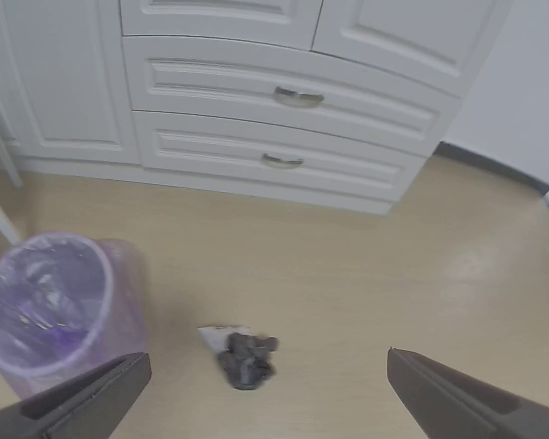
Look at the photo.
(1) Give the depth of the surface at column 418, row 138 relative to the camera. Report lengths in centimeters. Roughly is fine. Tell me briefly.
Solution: That's 61 cm.
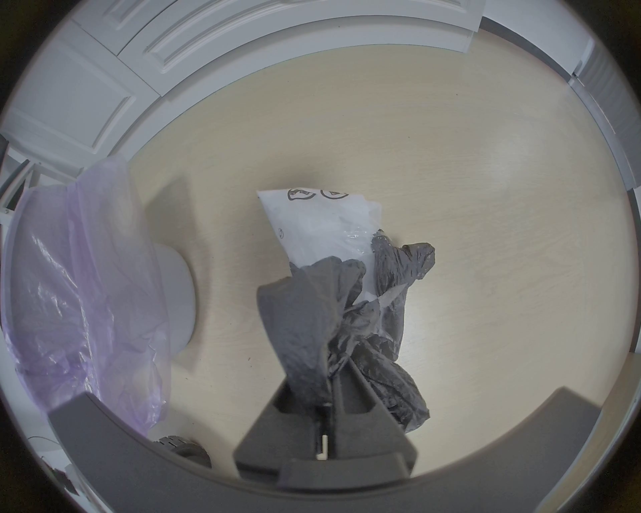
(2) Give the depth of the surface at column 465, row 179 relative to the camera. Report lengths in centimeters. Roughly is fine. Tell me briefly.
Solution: That's 17 cm.
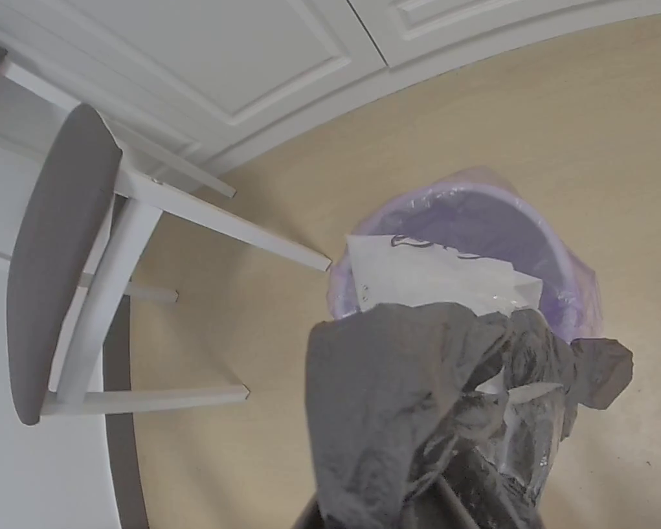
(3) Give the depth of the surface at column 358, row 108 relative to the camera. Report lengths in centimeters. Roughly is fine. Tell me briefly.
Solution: That's 71 cm.
